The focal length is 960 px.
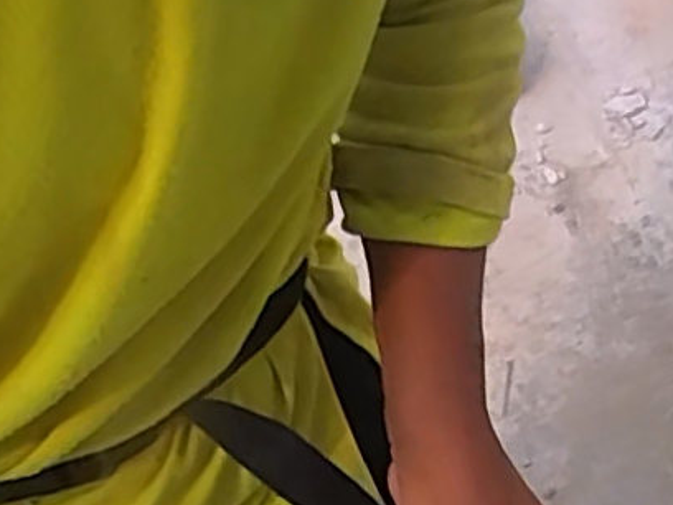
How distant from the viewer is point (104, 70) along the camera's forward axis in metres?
0.217

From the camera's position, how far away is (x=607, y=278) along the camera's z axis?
5.180 feet

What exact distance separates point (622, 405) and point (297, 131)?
1222 mm

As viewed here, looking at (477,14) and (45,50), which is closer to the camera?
(45,50)

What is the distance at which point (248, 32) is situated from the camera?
0.798 ft

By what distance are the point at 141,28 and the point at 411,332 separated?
0.680 ft

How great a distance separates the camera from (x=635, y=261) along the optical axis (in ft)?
5.258

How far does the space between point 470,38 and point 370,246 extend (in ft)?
0.320

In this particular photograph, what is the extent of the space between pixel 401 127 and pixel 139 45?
0.612 ft

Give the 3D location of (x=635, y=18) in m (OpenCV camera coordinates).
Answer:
(0.628, -0.488, 1.979)

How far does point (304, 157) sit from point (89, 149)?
0.078 metres

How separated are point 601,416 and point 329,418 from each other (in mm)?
1027

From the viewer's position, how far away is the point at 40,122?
21.9 cm

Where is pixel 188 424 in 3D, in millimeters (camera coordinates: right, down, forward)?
(-57, 68, 378)

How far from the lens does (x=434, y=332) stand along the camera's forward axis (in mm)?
391

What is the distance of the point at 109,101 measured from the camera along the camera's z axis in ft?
0.731

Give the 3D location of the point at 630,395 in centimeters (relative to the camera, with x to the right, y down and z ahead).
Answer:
(44.5, 21.5, 139.9)

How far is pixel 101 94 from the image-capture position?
22.1 centimetres

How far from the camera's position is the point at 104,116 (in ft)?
0.738
